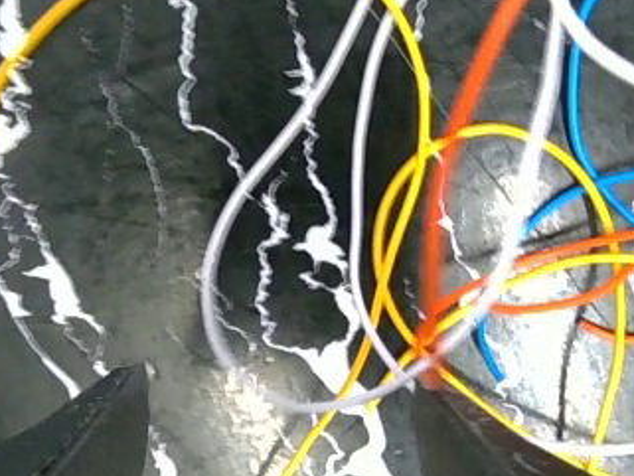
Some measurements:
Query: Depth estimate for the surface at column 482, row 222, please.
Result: 17.7 centimetres
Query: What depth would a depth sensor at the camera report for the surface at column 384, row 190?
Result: 17.7 centimetres
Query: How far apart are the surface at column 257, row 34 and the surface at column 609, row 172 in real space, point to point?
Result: 8.4 centimetres
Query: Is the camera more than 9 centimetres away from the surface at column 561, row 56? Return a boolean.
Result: true
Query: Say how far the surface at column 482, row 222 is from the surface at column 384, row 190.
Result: 2.4 centimetres
